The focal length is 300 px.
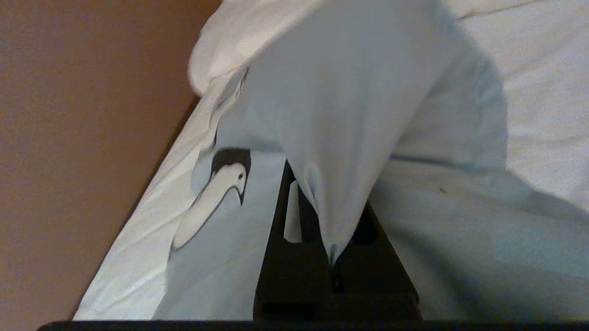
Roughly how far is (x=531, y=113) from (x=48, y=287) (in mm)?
1627

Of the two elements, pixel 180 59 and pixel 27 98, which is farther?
pixel 180 59

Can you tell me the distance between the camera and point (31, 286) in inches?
43.93

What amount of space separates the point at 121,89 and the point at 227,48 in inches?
32.90

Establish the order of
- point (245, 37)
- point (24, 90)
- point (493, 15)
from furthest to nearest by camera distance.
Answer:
point (24, 90) → point (245, 37) → point (493, 15)

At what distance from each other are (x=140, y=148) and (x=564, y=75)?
5.285 ft

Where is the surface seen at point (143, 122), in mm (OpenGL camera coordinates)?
(-783, 234, -1519)

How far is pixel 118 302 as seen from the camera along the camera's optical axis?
0.556 metres

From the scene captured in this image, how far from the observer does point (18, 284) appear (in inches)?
42.51

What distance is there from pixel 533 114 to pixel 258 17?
2.397 feet

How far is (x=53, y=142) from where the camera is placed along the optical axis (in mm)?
1165

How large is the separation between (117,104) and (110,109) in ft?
0.147

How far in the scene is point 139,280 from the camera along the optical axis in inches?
22.45

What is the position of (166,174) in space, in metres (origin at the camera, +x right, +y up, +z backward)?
(-0.323, -0.017, -0.740)

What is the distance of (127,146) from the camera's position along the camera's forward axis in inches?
57.08

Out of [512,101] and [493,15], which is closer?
[512,101]

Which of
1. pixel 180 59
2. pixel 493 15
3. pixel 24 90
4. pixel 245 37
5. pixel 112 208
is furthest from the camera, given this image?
pixel 180 59

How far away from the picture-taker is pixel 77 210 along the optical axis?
1250 mm

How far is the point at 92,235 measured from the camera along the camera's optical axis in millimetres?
1308

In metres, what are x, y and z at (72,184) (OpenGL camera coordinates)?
(-0.930, -0.068, -1.228)

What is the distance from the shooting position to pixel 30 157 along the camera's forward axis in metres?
1.098

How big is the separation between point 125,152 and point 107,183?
16.8 cm

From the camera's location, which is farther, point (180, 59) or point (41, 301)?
point (180, 59)
